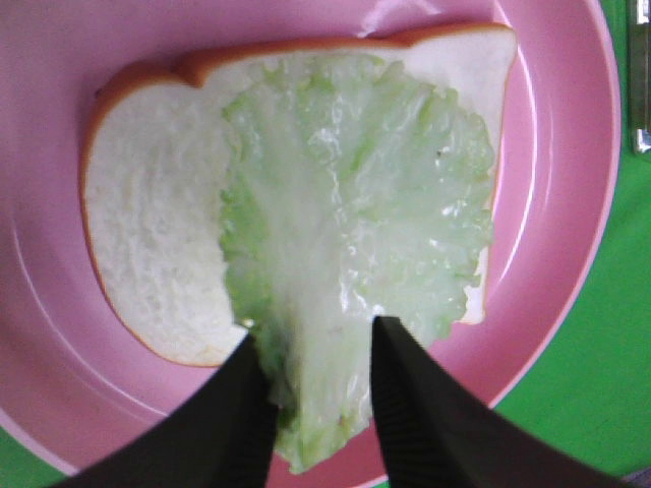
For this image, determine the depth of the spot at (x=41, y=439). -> 13.9 cm.
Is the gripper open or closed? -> Open, with its fingers apart.
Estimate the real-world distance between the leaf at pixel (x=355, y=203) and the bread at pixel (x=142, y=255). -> 6.3 cm.
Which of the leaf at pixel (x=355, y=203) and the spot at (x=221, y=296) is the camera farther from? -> The spot at (x=221, y=296).
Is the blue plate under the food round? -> The plate is pink, not blue, and its edge is round.
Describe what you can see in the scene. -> A slice of white bread with a brown crust sits on a round pink plate, with a pale green lettuce leaf lying over part of it. Two dark gripper fingers reach in from the bottom, on either side of the leaf's lower part. The plate rests on a green surface, and part of a shiny metallic object shows at the upper right edge.
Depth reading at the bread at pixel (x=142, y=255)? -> 13.9 cm.
